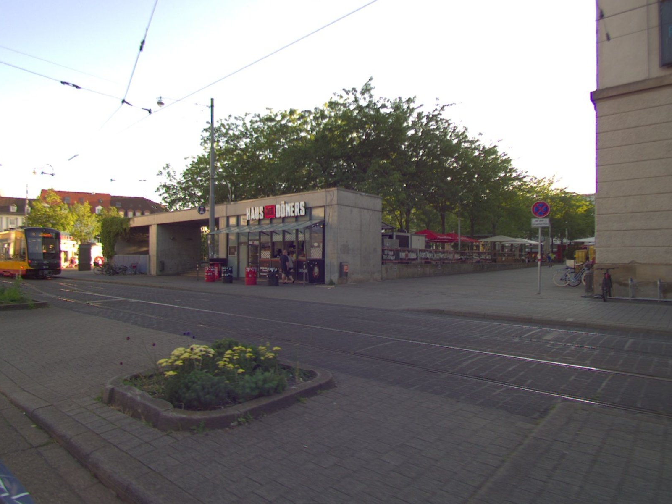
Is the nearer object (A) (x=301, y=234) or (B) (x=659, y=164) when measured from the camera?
(B) (x=659, y=164)

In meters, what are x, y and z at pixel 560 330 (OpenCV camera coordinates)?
(4.35, 1.48, 8.33)

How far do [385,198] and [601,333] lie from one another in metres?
19.1

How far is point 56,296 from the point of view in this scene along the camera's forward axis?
1523 centimetres

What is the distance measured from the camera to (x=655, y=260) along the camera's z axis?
1370 cm

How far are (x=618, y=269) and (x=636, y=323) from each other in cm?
701

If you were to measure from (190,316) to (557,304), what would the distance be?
32.6 feet

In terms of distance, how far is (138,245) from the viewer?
39386 mm

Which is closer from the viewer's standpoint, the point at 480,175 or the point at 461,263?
the point at 461,263

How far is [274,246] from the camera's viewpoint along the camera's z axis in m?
25.5

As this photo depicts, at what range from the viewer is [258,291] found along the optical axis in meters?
17.7

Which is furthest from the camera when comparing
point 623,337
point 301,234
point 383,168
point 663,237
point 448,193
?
point 448,193

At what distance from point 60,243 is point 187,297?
18.8m

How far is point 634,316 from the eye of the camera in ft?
31.2

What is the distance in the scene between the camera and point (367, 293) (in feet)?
53.2

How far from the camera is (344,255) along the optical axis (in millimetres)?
21041

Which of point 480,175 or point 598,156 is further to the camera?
point 480,175

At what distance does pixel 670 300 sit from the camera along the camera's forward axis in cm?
1288

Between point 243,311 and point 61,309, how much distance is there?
5027mm

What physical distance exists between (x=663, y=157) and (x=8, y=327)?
18.4 m

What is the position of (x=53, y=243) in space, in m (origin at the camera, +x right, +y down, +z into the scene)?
(-20.21, -0.61, 29.11)

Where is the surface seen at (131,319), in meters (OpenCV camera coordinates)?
(-4.54, 1.46, 9.13)

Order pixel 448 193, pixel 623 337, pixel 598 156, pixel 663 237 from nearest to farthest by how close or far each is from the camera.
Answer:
pixel 623 337 < pixel 663 237 < pixel 598 156 < pixel 448 193
